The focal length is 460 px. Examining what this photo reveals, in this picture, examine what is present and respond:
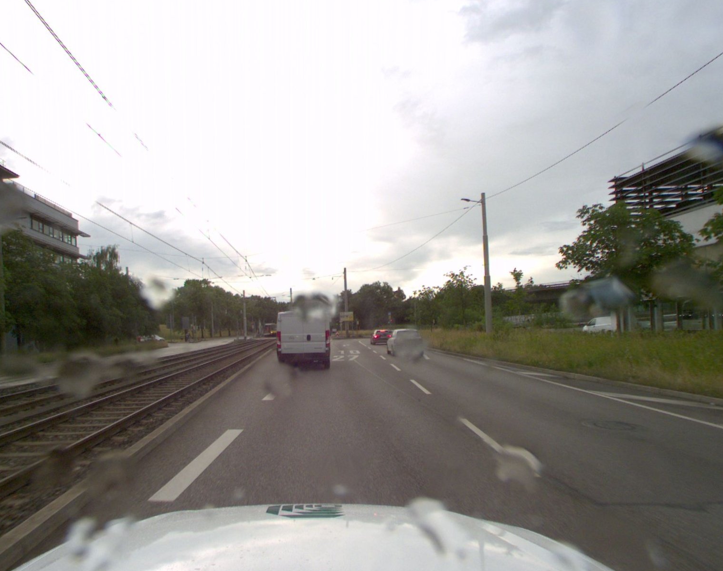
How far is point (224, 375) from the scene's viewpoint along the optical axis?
13.3 metres

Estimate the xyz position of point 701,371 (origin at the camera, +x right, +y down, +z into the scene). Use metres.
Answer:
(7.04, 1.86, 10.74)

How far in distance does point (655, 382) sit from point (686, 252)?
36.8 ft

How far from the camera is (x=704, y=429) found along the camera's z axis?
22.6ft

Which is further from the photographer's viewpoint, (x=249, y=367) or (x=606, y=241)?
(x=606, y=241)

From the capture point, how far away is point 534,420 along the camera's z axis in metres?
7.29

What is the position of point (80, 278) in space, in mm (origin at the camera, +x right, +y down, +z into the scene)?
(-28049, -739, 42921)

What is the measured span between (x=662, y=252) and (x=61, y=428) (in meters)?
21.8

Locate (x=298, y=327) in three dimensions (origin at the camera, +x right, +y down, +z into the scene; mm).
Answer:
(-2358, 1516, 16518)

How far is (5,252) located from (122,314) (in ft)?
47.7

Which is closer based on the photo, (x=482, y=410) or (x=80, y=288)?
(x=482, y=410)

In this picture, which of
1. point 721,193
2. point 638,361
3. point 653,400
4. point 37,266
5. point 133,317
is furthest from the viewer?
point 133,317

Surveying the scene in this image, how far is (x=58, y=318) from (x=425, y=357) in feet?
108

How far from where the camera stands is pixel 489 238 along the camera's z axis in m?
36.8

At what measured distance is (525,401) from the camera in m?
9.14

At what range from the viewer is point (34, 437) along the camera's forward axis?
619 cm

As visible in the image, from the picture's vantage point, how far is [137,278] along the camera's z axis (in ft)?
204

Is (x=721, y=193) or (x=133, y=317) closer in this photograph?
(x=721, y=193)

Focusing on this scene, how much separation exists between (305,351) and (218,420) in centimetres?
950

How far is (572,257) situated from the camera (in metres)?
23.1

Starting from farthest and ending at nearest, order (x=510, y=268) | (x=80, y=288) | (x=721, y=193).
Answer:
(x=80, y=288) > (x=510, y=268) > (x=721, y=193)

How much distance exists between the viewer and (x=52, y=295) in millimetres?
35186

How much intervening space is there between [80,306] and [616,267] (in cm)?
4327
